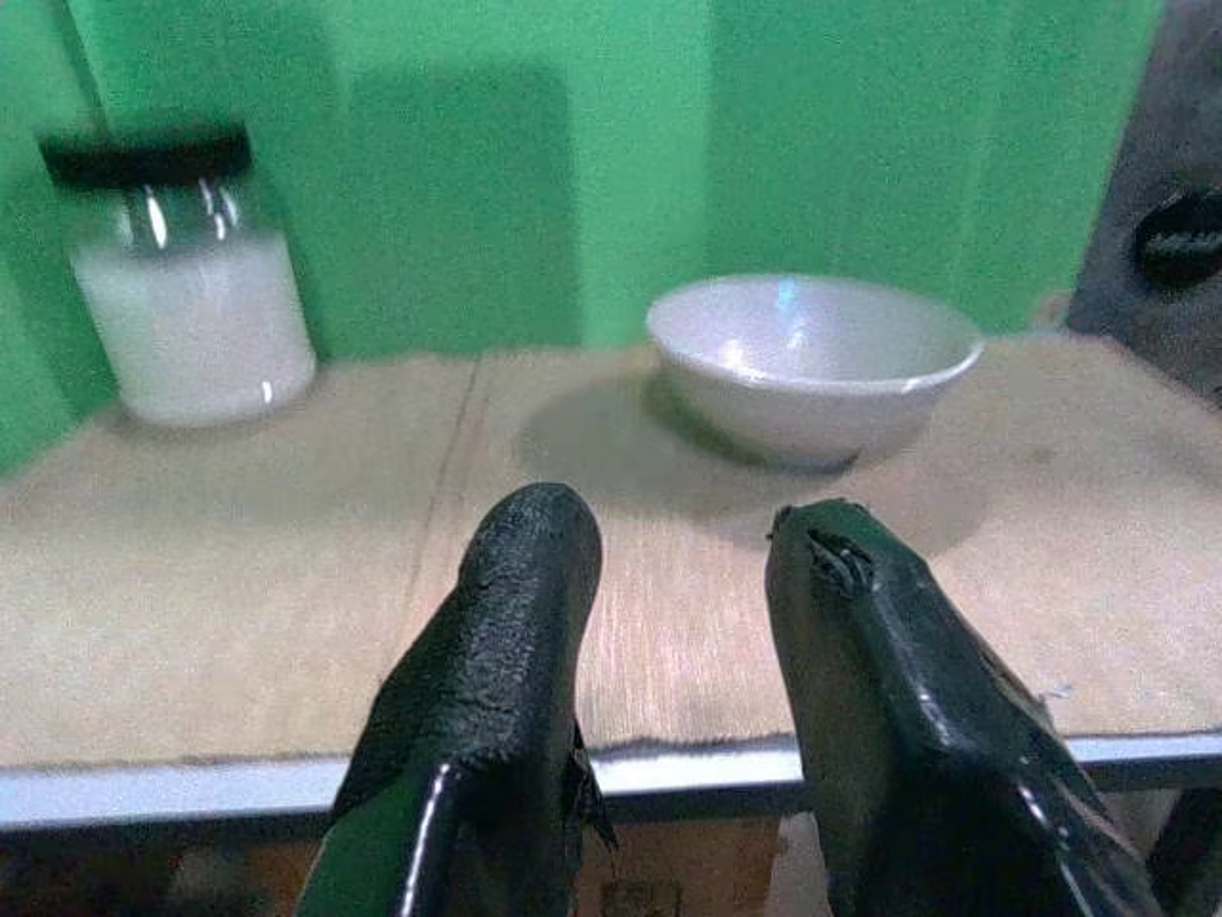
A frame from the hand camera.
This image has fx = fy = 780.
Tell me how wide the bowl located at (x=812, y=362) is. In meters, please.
~0.133 meters
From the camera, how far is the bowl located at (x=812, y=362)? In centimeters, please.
~44.4 centimeters
